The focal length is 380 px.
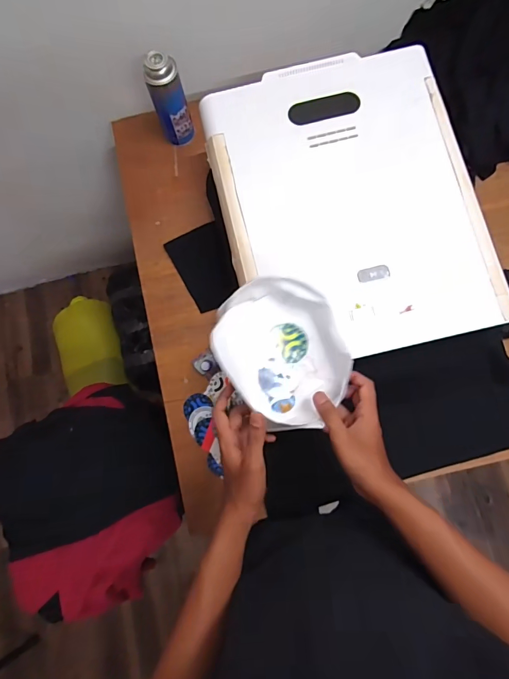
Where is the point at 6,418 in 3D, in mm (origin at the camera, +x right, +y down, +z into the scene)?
(-1010, 322, 1531)

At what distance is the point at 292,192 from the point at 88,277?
50.65 inches

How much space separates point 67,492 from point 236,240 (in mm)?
715

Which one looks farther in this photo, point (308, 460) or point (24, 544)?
point (24, 544)

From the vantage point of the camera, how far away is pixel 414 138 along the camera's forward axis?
62.0 cm

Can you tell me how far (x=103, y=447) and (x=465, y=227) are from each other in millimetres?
887

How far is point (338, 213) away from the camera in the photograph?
61.1 centimetres

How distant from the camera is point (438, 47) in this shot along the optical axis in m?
0.772

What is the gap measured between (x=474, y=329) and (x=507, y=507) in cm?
120.0

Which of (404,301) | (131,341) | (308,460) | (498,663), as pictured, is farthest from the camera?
(131,341)

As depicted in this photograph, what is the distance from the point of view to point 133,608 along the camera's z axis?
51.27 inches

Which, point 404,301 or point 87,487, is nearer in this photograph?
point 404,301

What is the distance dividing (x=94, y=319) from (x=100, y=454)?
0.636 metres

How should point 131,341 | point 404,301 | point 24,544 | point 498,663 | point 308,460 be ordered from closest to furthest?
point 498,663, point 404,301, point 308,460, point 24,544, point 131,341

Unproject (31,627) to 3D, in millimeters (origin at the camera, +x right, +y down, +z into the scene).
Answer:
(-841, 1085, 1415)

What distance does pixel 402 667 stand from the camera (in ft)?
0.988

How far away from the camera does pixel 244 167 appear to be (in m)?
0.626

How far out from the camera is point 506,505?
1387 millimetres

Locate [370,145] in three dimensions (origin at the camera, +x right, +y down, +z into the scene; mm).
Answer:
(192, -320, 620)

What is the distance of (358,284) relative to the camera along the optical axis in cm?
58.9

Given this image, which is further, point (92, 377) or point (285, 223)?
point (92, 377)

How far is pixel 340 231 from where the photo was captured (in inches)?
23.87

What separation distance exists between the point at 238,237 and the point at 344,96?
0.312 metres
